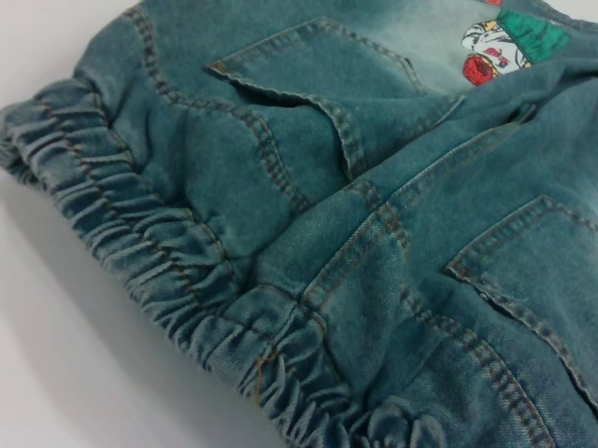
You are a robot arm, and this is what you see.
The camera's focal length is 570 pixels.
The difference in camera distance, the surface at (x=387, y=264) minus the surface at (x=160, y=318), is 40 mm.
Measured point to point, the surface at (x=480, y=351) and the surface at (x=82, y=49) are 246 mm apart.
The distance of the surface at (x=160, y=318) from the surface at (x=140, y=64) is about 133 mm.
The real-world distance between the surface at (x=387, y=264) and the surface at (x=382, y=313) is approximately 24 mm.
The estimated depth of the surface at (x=363, y=41) from the camera is 374 mm.
